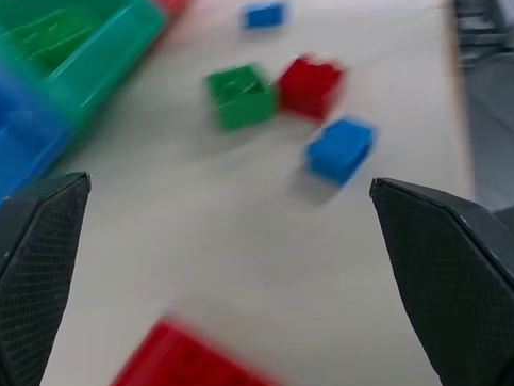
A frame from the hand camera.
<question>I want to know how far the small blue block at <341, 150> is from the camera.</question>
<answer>20.2 cm</answer>
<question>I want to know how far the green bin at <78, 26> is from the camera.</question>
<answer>26.2 cm</answer>
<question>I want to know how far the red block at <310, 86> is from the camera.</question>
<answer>22.9 cm</answer>
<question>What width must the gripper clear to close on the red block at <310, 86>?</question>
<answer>3.4 cm</answer>
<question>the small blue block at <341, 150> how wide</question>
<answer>2.4 cm</answer>
